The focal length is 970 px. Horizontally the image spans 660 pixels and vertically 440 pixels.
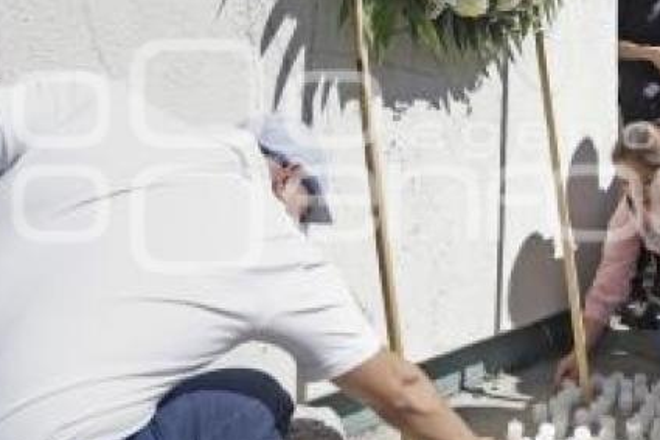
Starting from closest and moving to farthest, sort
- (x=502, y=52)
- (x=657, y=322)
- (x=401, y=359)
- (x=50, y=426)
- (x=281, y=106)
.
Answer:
(x=50, y=426) → (x=401, y=359) → (x=281, y=106) → (x=502, y=52) → (x=657, y=322)

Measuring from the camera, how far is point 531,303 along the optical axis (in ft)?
12.7

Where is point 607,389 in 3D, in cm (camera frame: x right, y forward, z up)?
(102, 351, -62)

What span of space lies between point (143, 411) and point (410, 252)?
1.75 metres

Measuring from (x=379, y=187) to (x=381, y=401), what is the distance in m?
1.20

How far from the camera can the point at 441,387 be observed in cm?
363

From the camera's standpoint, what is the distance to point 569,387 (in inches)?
140

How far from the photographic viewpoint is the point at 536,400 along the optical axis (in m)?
3.61

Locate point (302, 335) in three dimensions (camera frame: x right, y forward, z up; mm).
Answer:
(-48, 1823, -211)

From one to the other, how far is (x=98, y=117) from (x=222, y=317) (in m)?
0.43

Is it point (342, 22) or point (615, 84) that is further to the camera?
point (615, 84)

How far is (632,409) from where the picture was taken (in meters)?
3.47

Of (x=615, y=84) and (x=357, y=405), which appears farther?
(x=615, y=84)

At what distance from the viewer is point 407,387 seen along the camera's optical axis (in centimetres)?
190

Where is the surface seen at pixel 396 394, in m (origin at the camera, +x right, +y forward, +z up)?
(0.13, 1.89, -0.33)

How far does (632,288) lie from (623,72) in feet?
3.47

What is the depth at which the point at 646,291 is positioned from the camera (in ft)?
15.0

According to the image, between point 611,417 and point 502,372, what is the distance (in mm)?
601

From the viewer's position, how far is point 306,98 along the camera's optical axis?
305 centimetres

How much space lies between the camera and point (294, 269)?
179 cm

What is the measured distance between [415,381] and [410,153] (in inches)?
60.4

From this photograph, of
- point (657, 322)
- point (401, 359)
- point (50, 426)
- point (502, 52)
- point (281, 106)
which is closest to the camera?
point (50, 426)

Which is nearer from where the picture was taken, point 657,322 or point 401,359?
point 401,359
